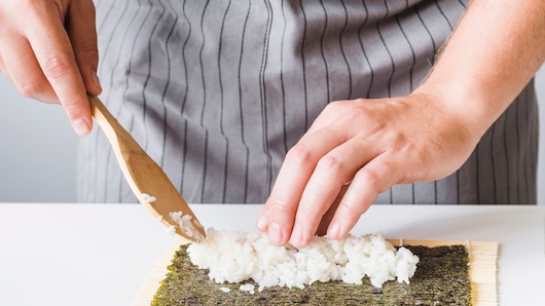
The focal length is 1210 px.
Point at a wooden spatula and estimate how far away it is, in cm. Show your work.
Position in the image: (147, 178)
Edge pixels: (88, 97), (196, 241)
Apparent span = sqrt((196 - 88)^2 + (241 - 97)^2) = 180 px
Real span: about 11.7 cm
Distance from the camera = focal length * real span / apparent span = 1210 * 11.7 / 180 = 78.7 cm
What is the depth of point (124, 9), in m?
0.984
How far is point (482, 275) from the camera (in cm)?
76.6
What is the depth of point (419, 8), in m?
0.921
